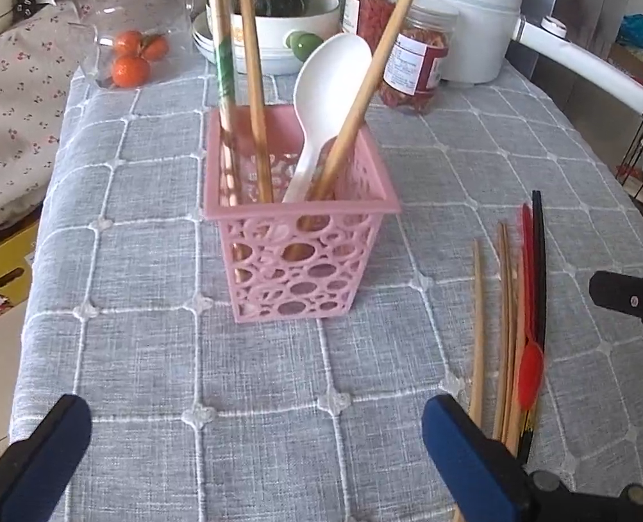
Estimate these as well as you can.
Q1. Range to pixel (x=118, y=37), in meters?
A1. ~0.323 m

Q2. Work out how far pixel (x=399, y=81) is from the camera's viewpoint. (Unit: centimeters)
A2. ~35.0 cm

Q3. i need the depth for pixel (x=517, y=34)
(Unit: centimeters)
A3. ~38.5 cm

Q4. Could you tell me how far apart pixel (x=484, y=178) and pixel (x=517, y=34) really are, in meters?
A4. ~0.236 m

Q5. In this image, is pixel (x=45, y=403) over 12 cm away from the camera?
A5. yes

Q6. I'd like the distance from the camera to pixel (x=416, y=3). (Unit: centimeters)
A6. ~28.9 cm

